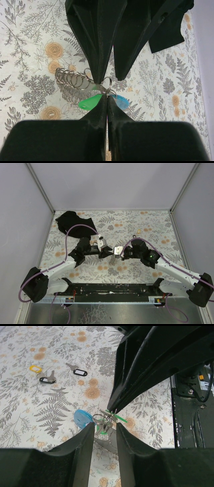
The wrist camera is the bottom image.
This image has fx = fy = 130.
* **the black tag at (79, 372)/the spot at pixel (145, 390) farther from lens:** The black tag at (79, 372).
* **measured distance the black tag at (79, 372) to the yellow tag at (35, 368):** 155 mm.
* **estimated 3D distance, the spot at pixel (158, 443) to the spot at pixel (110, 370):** 269 mm.
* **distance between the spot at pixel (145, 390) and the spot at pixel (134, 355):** 39 mm.
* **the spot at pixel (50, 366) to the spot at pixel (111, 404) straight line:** 382 mm.
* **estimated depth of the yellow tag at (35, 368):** 437 mm.
